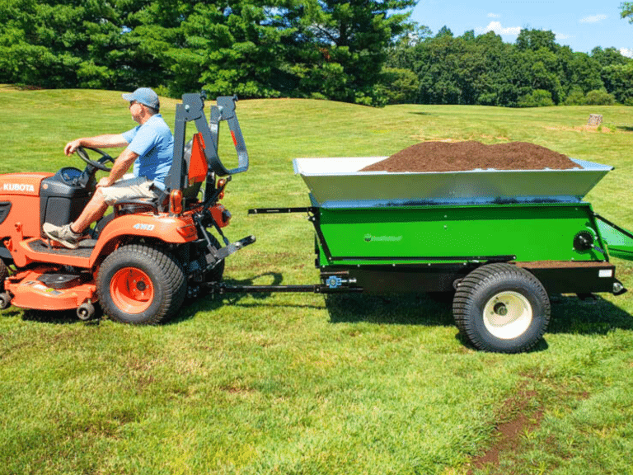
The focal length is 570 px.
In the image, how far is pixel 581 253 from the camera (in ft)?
14.5

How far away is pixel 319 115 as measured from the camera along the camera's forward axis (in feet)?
90.9

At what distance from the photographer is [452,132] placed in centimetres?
2144

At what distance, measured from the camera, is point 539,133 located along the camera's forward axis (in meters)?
21.5

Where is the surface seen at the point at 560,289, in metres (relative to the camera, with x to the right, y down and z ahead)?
(1.87, 0.39, 4.38)

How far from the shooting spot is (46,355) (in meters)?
4.07

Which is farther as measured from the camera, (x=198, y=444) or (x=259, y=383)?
(x=259, y=383)

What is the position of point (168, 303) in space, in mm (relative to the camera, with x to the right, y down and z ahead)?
(-1197, 530, 4550)

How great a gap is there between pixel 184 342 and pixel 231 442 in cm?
145

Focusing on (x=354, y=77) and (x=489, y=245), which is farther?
(x=354, y=77)

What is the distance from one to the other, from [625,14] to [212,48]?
71.1ft

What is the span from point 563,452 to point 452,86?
3020 inches

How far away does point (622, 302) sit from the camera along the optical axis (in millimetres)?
5669

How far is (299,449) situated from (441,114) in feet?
102

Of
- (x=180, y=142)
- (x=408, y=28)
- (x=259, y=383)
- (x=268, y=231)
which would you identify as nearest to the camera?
(x=259, y=383)

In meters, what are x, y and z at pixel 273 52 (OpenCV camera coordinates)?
(-2.59, -11.03, 33.67)

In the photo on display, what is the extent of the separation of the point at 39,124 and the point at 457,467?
70.5ft

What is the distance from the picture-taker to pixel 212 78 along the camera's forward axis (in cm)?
3403

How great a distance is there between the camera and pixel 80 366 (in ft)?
12.9

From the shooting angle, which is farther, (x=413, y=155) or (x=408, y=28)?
(x=408, y=28)

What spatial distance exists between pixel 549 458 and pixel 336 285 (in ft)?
6.39

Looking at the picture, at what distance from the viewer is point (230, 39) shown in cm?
3293

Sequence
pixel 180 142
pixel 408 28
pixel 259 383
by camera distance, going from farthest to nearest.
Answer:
pixel 408 28, pixel 180 142, pixel 259 383
